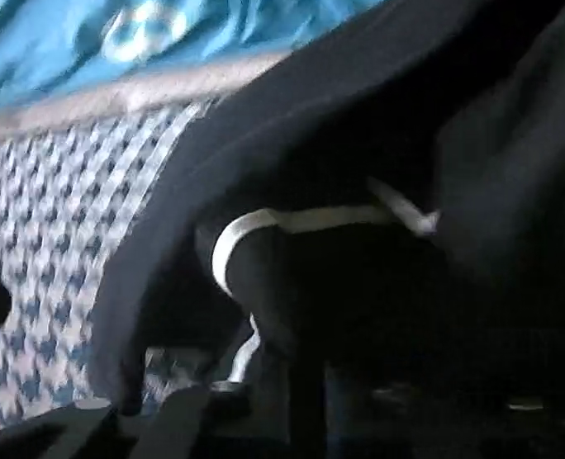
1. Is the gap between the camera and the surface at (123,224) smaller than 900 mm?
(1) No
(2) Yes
2
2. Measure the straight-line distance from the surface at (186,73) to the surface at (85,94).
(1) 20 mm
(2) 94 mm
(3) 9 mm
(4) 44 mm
2
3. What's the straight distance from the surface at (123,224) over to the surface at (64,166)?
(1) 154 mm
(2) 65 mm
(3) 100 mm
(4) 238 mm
3
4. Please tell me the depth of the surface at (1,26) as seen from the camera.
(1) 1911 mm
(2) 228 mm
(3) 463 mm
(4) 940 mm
3
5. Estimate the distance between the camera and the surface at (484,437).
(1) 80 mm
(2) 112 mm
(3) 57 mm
1
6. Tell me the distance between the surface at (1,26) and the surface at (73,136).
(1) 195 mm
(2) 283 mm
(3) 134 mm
3
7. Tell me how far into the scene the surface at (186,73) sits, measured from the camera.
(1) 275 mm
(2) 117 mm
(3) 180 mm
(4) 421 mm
4
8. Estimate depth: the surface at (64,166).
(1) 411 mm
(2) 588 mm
1
